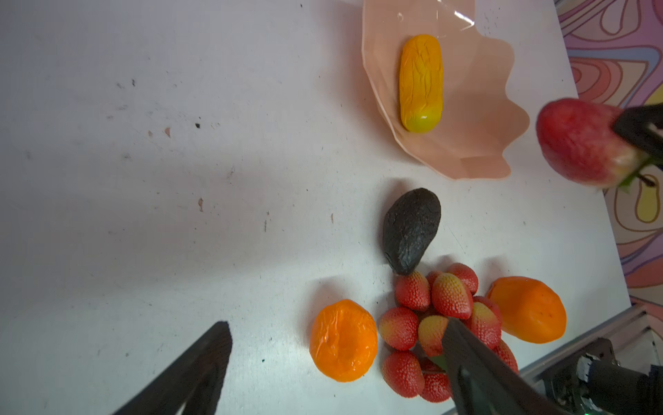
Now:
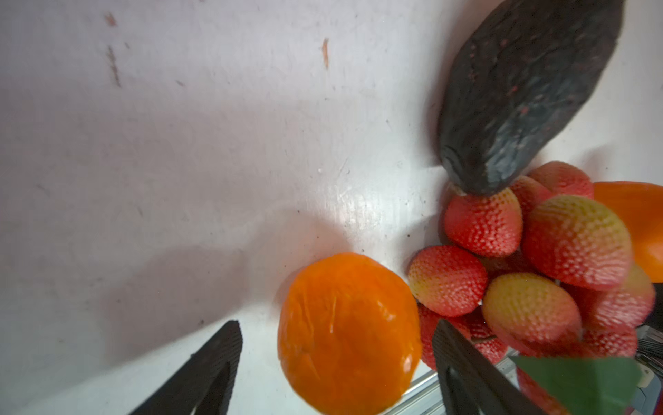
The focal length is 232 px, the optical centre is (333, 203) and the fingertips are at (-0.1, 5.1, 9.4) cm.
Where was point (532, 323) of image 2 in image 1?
[436, 338]
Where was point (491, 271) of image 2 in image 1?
[422, 320]
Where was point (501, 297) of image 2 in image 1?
[423, 327]
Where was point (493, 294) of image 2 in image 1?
[420, 328]
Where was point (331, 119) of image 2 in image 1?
[334, 242]
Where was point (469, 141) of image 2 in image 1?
[391, 249]
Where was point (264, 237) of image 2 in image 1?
[304, 294]
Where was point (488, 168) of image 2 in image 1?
[399, 260]
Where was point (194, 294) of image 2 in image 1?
[271, 321]
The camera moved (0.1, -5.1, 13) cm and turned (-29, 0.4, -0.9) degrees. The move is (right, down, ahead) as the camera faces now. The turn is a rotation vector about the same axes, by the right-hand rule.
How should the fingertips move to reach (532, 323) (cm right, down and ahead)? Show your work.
In image 1: (436, 338)
Lens distortion: small
Corrected for the turn = (436, 338) rotated by (29, -0.4, 0.9) degrees = (419, 209)
Shift in y = 209 - 323 = -114 px
Pixels from centre = 209 - 203 = 6 px
Depth = (focal length * move down - pixels from centre * move ahead) / shift = (232 * (-5.1) - 6 * 13) / (-114) = (-1183.2 - 78) / (-114) = -1261.2 / (-114) = 11.1 cm
Right of the camera: about 9.5 cm
Down from the camera: about 5.4 cm
From the fingertips = (right, down, depth) - fingertips = (9.5, 5.4, 11.1) - (-0.1, 5.1, 9.4) = (9.6, 0.3, 1.7) cm
If I closed now, would that point be between the fingertips? no
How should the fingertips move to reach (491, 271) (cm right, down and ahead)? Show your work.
In image 1: (422, 320)
Lens distortion: small
Corrected for the turn = (422, 320) rotated by (29, -0.4, 0.9) degrees = (410, 195)
Shift in x = 410 - 491 = -81 px
Pixels from centre = 410 - 333 = 77 px
Depth = (focal length * move right - pixels from centre * move ahead) / shift = (232 * 0.1 - 77 * 13) / (-81) = (23.2 - 1001) / (-81) = -977.8 / (-81) = 12.1 cm
Right of the camera: about 8.3 cm
Down from the camera: about 3.3 cm
From the fingertips = (right, down, depth) - fingertips = (8.3, 3.3, 12.1) - (-0.1, 5.1, 9.4) = (8.4, -1.8, 2.7) cm
If I closed now, would that point be between the fingertips? no
